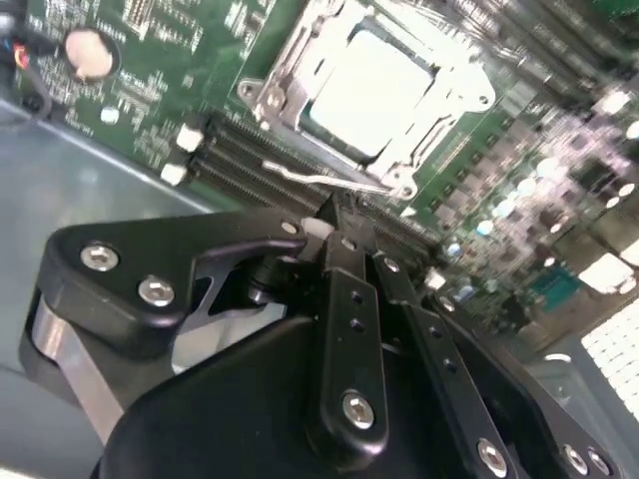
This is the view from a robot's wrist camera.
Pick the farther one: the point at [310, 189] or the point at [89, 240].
The point at [310, 189]

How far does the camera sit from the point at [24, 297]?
Around 26.8 cm

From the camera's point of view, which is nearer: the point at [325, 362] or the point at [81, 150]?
The point at [325, 362]

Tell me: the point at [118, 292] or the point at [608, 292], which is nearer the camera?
The point at [118, 292]

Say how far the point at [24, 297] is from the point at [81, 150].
Around 14.2 cm

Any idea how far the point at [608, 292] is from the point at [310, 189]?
Around 16.6 cm

